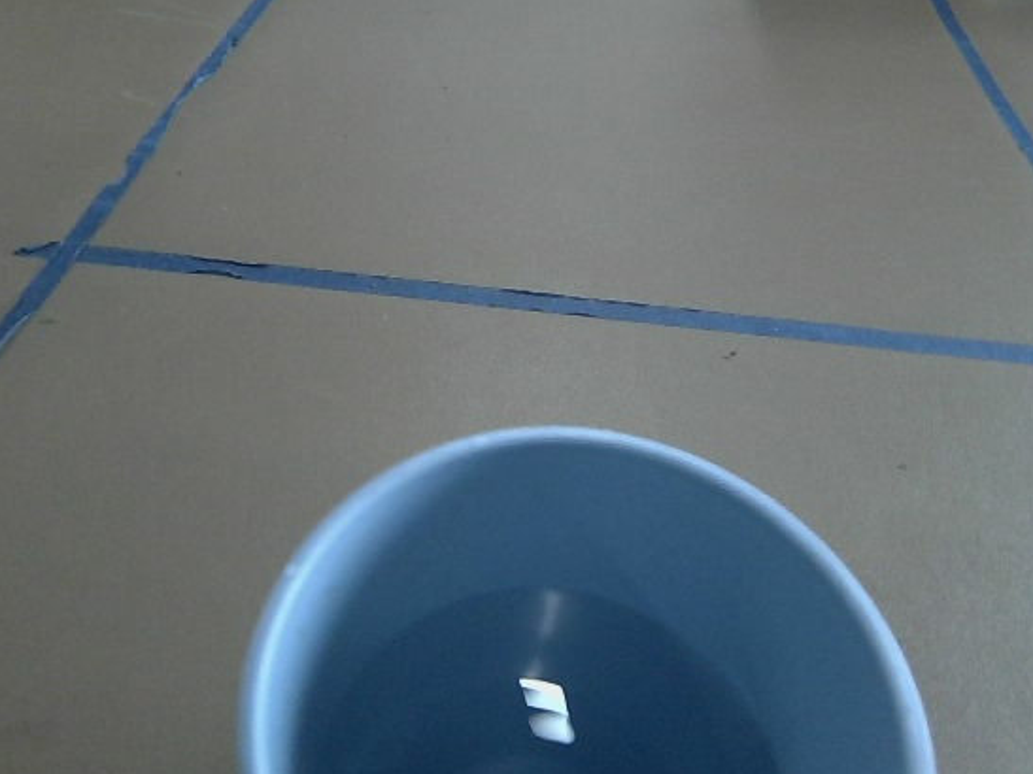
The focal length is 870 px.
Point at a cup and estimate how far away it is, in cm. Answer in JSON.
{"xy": [550, 627], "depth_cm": 15.5}
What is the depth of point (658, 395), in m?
0.28
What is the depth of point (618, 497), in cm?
13.2
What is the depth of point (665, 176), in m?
0.38
